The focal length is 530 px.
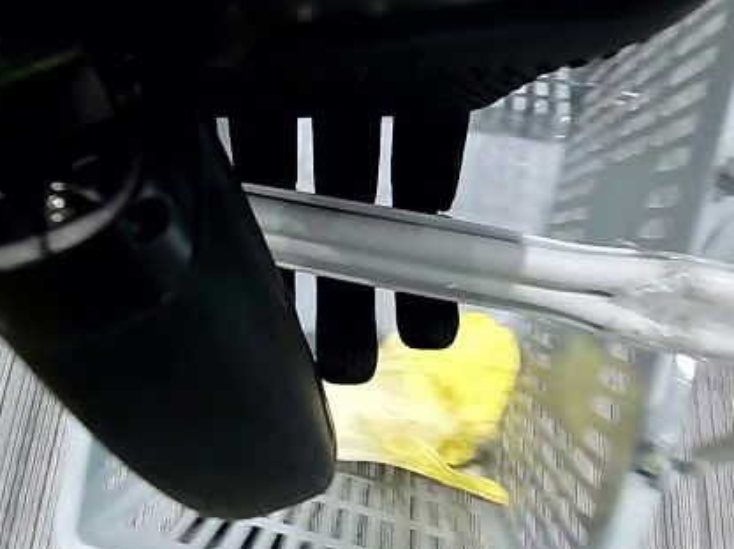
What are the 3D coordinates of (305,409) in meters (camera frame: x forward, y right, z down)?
(0.094, -0.011, 0.024)

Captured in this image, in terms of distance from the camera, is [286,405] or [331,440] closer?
[286,405]

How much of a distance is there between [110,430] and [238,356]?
0.071ft

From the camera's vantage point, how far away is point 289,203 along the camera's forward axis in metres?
0.109

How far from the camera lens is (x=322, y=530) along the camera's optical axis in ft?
1.036

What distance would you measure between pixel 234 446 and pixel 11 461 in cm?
62.9

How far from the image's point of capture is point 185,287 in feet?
0.197

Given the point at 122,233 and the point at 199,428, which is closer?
the point at 122,233

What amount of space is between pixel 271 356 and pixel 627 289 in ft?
0.319

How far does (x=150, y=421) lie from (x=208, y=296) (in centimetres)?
2.2

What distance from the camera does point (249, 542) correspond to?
0.941 ft

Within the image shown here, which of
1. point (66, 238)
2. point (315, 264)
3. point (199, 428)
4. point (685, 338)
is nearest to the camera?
point (66, 238)

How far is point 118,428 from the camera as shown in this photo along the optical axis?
0.071 m

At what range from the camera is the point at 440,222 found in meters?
0.109

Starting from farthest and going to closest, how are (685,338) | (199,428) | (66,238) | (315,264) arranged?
(685,338)
(315,264)
(199,428)
(66,238)

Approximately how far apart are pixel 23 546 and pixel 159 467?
61.9 centimetres

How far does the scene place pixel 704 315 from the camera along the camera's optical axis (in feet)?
0.462

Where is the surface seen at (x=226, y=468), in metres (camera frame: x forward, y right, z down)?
(0.085, -0.023, 0.032)

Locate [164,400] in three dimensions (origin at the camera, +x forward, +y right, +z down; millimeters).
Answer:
(69, -27, 17)

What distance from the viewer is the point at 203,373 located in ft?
0.227

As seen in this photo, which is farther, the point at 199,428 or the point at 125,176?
the point at 199,428

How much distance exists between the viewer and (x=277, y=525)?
0.302m

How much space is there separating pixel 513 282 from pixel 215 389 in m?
0.073
